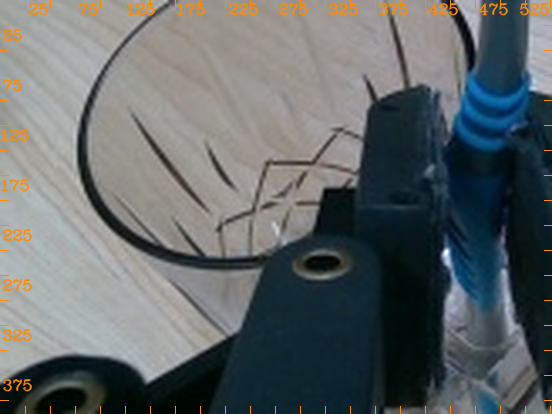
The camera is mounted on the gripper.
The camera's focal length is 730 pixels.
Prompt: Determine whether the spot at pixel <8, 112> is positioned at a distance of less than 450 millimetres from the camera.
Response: yes

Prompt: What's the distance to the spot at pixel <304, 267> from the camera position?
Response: 75 millimetres

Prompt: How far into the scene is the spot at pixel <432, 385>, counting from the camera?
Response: 83 millimetres

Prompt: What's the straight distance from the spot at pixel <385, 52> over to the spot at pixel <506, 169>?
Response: 82 millimetres

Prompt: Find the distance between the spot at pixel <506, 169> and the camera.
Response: 94 millimetres

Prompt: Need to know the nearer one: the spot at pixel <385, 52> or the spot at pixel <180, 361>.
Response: the spot at pixel <385, 52>

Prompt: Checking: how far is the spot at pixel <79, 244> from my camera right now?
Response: 268 millimetres

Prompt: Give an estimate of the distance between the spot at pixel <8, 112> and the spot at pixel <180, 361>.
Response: 143 millimetres

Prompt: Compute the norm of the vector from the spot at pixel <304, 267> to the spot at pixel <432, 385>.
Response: 22 millimetres

